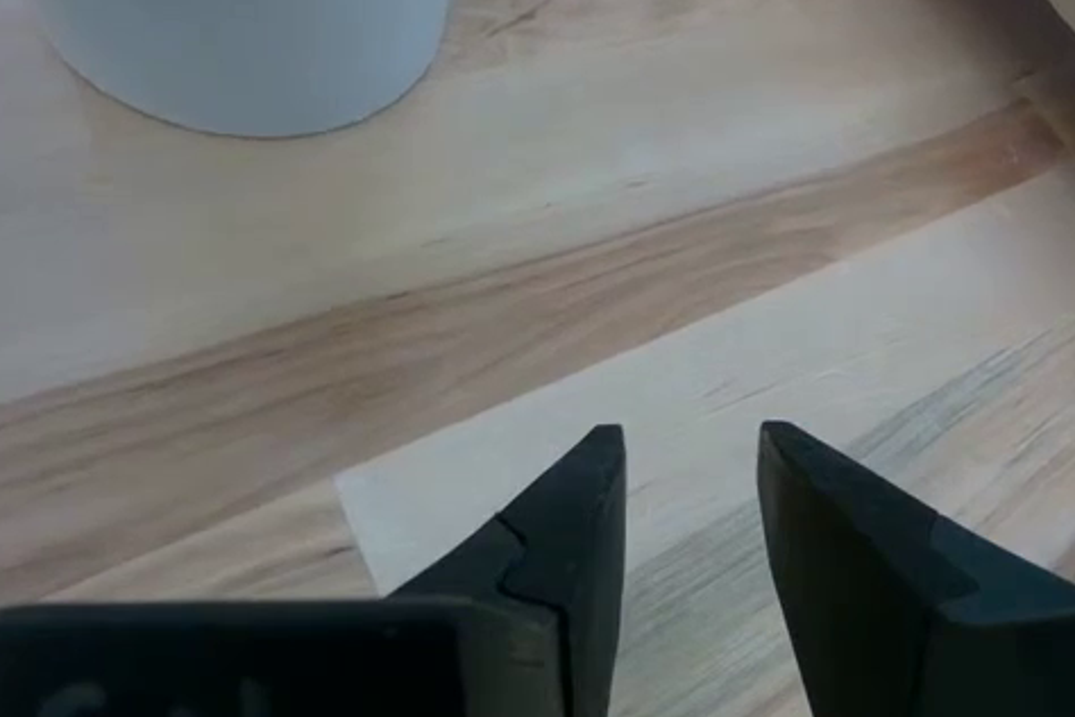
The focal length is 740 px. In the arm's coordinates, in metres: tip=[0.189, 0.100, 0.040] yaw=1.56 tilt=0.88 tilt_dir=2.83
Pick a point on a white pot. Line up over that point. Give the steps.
White pot: at (250, 23)
Where the gripper would land: (594, 525)
Offset right in the image ≈ -0.079 m
Offset up in the image ≈ 0.077 m
Image right, in the arm's axes = (cos(yaw), sin(yaw)) = (cos(1.56), sin(1.56)) = (0.011, 1.000)
Image up, in the arm's axes = (-sin(yaw), cos(yaw)) = (-1.000, 0.011)
Move = offset right × image right + offset up × image up = -0.079 × (0.011, 1.000) + 0.077 × (-1.000, 0.011) = (-0.078, -0.078) m
Target = tip + move = (0.189, 0.100) + (-0.078, -0.078) = (0.111, 0.022) m
Distance to move = √((-0.078)² + (-0.078)²) = 0.110 m
Already lined up (within 0.02 m)? 0.110 ≥ 0.02, so no
